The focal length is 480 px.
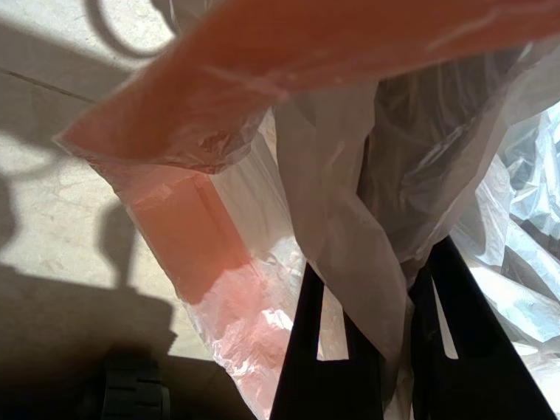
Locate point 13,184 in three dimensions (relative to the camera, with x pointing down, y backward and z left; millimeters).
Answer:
(-18, -382, 197)

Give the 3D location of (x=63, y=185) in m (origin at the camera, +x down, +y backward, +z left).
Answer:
(-0.018, -0.388, 0.164)

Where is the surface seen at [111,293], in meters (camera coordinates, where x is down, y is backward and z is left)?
(0.079, -0.468, 0.157)

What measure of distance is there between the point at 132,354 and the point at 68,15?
13.76 inches

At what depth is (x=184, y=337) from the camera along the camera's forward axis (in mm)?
527

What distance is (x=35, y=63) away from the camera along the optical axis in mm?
328

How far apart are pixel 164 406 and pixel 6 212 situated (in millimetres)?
227

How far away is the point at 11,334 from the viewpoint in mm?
487

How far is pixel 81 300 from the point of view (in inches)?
18.46

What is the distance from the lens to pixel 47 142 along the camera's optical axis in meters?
0.36

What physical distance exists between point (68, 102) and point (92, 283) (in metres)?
0.18

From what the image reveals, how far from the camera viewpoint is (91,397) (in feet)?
1.50

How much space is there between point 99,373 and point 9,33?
1.053 feet

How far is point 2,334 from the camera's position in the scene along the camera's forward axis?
0.48 metres

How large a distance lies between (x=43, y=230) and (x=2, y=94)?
11.9cm

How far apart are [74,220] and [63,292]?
0.297 feet

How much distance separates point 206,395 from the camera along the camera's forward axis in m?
0.60

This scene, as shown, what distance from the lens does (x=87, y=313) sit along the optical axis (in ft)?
1.58
